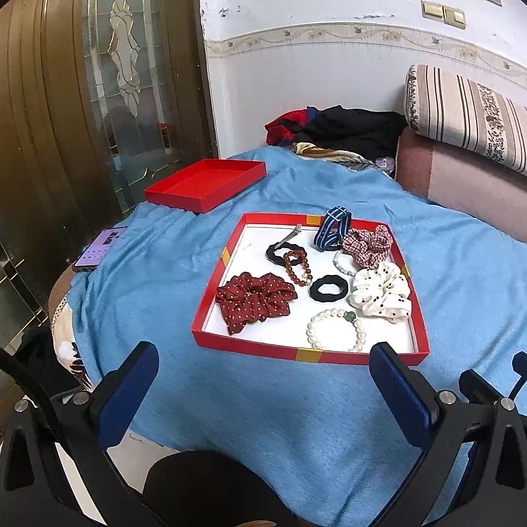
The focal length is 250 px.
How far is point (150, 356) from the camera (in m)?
0.097
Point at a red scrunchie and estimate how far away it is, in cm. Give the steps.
Pixel: (247, 299)
Edge pixels: (220, 309), (292, 284)
Size in pixels = √((292 − 220)² + (309 − 284)²) = 76 px
Physical size ≈ 9.0 cm
Depth = focal length × physical size ÷ size in pixels = 250 × 9.0 ÷ 76 = 29.6 cm
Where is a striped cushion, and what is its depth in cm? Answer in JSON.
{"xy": [450, 108], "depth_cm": 41.5}
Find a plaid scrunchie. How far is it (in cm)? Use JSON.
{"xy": [369, 247], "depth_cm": 35.1}
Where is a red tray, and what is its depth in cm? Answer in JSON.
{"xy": [202, 185], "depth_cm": 61.8}
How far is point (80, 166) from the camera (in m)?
0.600
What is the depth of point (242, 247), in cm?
40.4
